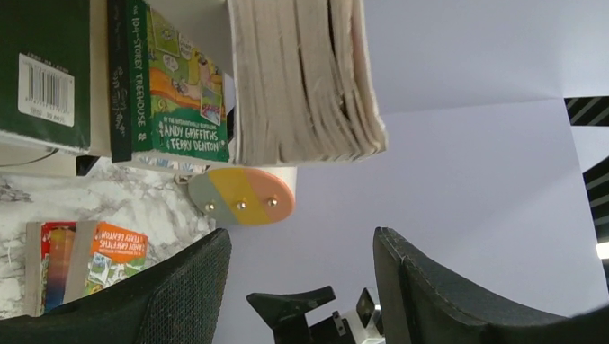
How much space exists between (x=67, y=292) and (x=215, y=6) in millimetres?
539

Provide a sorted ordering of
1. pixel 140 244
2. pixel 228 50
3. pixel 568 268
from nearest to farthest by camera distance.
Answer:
pixel 228 50 → pixel 140 244 → pixel 568 268

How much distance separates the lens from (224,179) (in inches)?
33.51

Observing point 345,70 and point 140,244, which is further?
point 140,244

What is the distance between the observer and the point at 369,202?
1031mm

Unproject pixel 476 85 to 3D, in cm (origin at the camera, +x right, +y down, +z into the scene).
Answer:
(41.8, -21.0, 93.7)

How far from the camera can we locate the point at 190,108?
0.408m

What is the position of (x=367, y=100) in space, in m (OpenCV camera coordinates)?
(0.017, -0.019, 0.104)

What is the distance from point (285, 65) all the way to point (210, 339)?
0.285ft

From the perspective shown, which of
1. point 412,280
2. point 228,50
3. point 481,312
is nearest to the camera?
point 481,312

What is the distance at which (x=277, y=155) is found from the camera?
110 mm

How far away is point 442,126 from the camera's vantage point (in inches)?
40.86

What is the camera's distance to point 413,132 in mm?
1054

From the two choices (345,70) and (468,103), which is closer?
(345,70)

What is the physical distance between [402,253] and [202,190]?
0.822 m

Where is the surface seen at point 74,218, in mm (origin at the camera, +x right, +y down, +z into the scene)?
(-351, 72, 603)

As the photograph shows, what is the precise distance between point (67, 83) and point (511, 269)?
945mm

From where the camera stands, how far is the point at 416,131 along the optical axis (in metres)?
1.053

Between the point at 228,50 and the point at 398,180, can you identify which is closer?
the point at 228,50

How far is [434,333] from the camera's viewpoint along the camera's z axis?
7.2 centimetres

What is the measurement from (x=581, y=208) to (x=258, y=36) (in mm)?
1031

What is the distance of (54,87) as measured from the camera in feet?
0.752

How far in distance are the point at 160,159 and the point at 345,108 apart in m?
0.316
